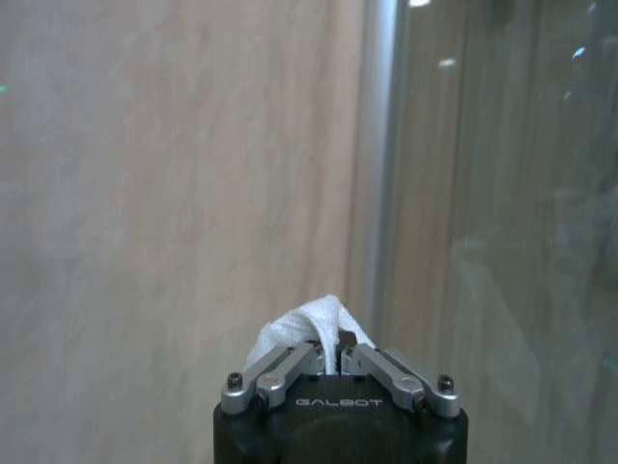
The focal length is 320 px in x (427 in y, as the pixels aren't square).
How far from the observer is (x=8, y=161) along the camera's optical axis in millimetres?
131

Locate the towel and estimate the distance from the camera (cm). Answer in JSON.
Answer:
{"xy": [306, 324], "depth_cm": 18.2}

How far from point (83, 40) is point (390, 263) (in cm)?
31.0

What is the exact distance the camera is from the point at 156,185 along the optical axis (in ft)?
0.622

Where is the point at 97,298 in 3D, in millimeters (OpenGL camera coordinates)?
(-119, -26, -170)

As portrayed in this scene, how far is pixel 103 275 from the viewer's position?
0.171 m

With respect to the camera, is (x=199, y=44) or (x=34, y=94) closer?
(x=34, y=94)

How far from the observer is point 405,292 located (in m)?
0.370

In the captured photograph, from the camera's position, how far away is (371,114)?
1.128 feet

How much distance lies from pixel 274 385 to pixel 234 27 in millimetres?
183

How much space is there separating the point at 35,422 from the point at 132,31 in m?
0.155

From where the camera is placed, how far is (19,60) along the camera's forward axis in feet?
0.436

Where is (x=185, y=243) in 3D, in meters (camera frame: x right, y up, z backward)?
(-0.087, -0.004, -0.211)

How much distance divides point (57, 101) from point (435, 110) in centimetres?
33.7

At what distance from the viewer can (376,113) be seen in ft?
1.135

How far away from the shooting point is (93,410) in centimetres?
17.3

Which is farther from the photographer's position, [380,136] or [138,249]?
[380,136]

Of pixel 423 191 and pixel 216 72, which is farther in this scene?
pixel 423 191
